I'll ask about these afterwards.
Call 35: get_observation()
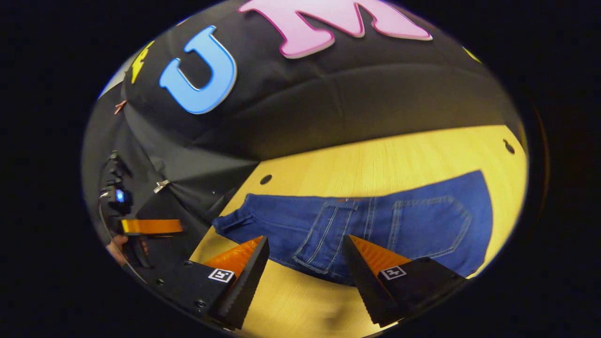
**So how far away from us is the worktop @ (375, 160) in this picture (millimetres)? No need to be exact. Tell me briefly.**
I'd say 338 millimetres.

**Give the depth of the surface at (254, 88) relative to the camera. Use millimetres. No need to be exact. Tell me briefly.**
Depth: 305 millimetres.

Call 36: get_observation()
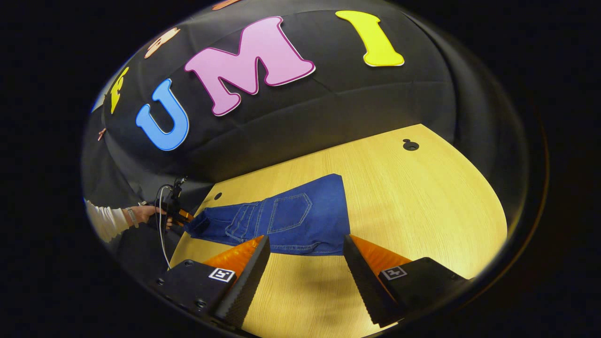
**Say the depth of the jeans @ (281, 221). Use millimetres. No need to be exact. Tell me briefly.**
About 330 millimetres.

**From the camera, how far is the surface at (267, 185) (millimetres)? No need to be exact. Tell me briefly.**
Roughly 526 millimetres from the viewpoint.

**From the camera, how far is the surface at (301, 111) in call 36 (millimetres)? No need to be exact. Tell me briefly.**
About 424 millimetres.

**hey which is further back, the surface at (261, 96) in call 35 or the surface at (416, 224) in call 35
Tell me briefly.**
I'd go with the surface at (261, 96) in call 35.

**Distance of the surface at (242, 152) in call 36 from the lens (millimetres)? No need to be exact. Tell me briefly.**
The surface at (242, 152) in call 36 sits about 554 millimetres away.

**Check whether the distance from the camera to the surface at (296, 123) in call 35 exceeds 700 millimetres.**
no

